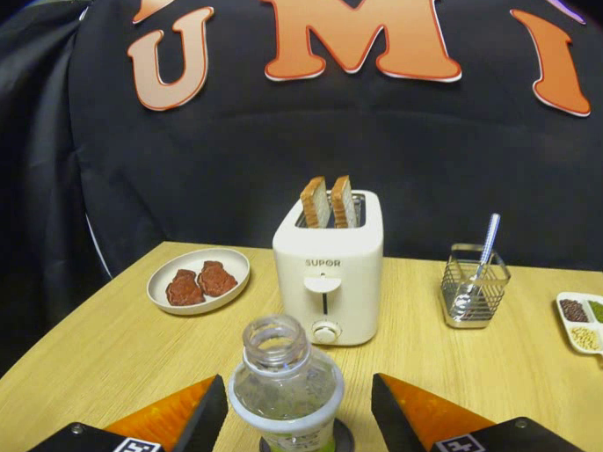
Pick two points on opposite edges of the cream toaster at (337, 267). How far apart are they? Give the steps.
True size ≈ 10.9 cm
Edge pixels: (276, 267), (381, 267)
Size in the image = 381 − 276 = 105 px
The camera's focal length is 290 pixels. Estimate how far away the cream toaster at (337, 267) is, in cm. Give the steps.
Depth = focal length × true size / size in the image = 290 × 10.9 / 105 = 30.1 cm
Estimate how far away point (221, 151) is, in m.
0.58
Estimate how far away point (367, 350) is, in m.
0.33
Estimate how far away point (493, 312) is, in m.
0.33
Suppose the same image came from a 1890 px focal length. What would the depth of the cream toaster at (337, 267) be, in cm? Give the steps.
Depth = focal length × true size / size in the image = 1890 × 10.9 / 105 = 196.2 cm
